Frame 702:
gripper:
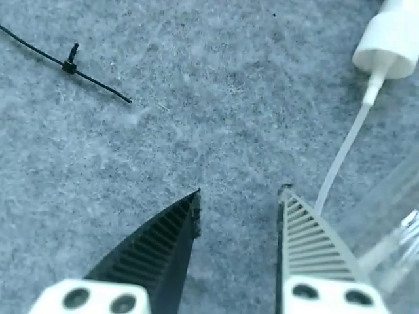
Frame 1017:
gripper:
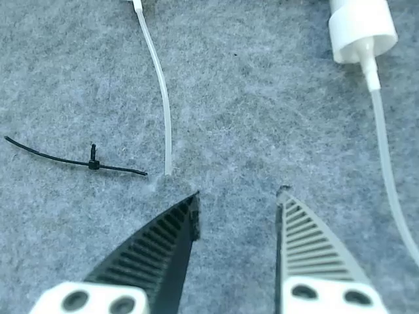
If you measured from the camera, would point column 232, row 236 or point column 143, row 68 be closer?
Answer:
point column 232, row 236
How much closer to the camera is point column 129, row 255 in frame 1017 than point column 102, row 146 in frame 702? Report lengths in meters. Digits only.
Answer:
0.048
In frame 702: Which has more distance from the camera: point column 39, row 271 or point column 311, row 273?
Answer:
point column 39, row 271
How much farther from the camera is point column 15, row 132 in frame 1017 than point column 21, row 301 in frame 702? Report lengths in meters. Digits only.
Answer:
0.056
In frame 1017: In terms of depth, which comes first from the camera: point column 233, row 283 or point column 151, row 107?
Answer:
point column 233, row 283
